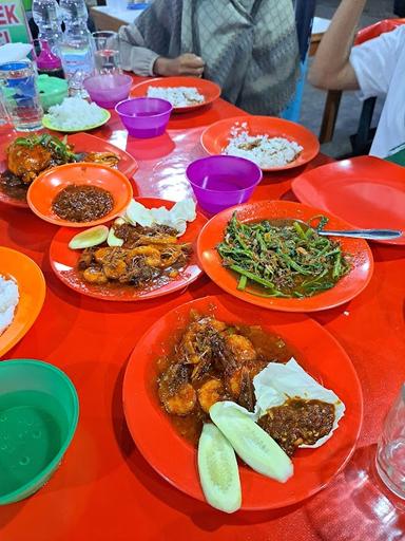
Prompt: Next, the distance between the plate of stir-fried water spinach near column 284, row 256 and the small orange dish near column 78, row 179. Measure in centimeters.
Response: Roughly 34.6 centimeters

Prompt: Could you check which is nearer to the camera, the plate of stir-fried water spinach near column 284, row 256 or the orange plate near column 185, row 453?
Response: The orange plate

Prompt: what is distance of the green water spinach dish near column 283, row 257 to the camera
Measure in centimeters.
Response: Roughly 77.4 centimeters

